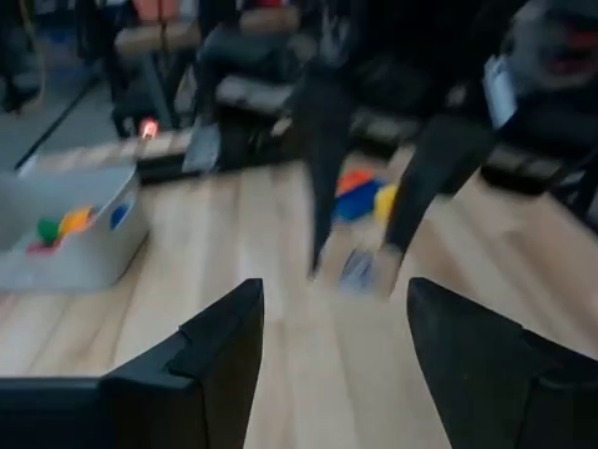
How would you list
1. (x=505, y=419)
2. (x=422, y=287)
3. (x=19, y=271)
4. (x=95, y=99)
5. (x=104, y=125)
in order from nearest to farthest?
(x=505, y=419) → (x=422, y=287) → (x=19, y=271) → (x=104, y=125) → (x=95, y=99)

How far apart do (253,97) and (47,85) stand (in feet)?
14.16

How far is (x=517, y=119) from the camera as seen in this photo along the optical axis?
179mm

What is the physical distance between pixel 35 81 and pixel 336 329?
14.257 ft

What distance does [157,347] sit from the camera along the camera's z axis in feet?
0.22

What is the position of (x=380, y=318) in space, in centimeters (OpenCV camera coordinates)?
(7.2, 8.4, 35.8)

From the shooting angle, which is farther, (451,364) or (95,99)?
(95,99)

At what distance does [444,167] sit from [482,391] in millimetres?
122

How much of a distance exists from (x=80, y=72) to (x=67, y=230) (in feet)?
12.84

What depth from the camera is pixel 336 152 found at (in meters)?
0.18

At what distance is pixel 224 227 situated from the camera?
19.63 inches

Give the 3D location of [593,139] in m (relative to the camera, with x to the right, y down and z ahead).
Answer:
(0.128, -0.037, 0.175)

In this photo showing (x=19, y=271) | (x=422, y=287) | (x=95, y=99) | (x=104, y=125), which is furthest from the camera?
(x=95, y=99)

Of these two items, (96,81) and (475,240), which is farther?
(96,81)

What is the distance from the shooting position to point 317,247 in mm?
167

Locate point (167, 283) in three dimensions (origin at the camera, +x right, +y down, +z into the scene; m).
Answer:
(-0.140, 0.063, 0.429)

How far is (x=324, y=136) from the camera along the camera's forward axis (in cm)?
17.7

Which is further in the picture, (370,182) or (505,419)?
(370,182)

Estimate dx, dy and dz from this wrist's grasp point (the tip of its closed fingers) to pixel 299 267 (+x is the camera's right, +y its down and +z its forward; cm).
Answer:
(-0.9, 2.5, 31.4)

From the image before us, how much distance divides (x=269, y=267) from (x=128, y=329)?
150 mm

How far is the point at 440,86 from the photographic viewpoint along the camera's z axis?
0.18 metres

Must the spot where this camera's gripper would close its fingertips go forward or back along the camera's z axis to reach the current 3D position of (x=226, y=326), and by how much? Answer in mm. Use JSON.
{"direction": "back", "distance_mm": 33}

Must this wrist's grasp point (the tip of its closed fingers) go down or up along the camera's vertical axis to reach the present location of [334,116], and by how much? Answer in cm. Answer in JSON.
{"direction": "up", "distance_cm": 6.7}

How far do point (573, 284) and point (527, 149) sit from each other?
24.2 centimetres

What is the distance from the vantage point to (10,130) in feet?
10.57

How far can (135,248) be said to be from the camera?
47.1 centimetres

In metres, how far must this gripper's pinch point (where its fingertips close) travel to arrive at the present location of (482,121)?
0.12
